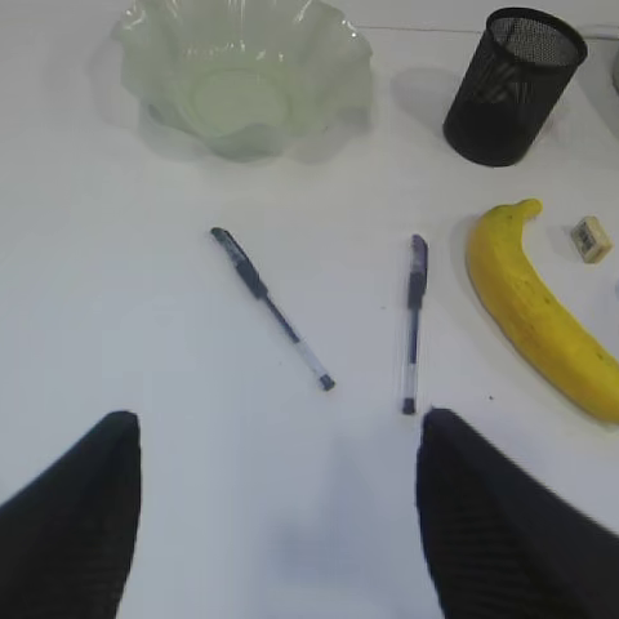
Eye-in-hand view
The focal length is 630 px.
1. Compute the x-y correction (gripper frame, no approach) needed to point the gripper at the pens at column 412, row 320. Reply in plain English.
Move the gripper 10.1 centimeters right and 11.5 centimeters down.
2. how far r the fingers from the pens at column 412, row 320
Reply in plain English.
Around 35.7 centimeters to the pens at column 412, row 320.
